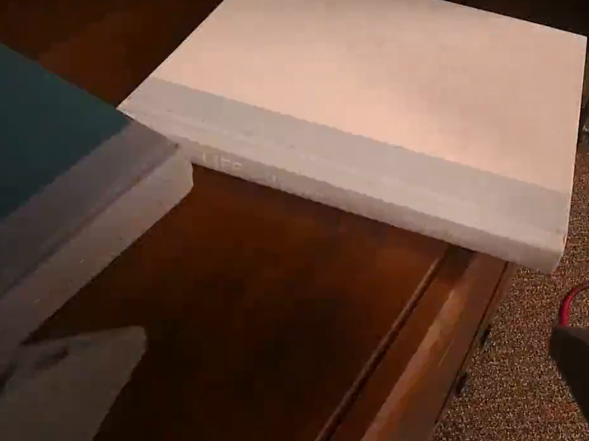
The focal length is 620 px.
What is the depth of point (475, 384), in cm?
106.6
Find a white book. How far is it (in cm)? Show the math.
Pixel: (411, 110)
Endpoints: (188, 38), (574, 157)
Span in pixels = √((574 - 188)² + (157 - 38)²) = 404 px
True span ≈ 23.6 cm
Depth = focal length × true span / span in pixels = 620 × 23.6 / 404 = 36.2 cm
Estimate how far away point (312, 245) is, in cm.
29.9
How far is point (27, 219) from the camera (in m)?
0.259
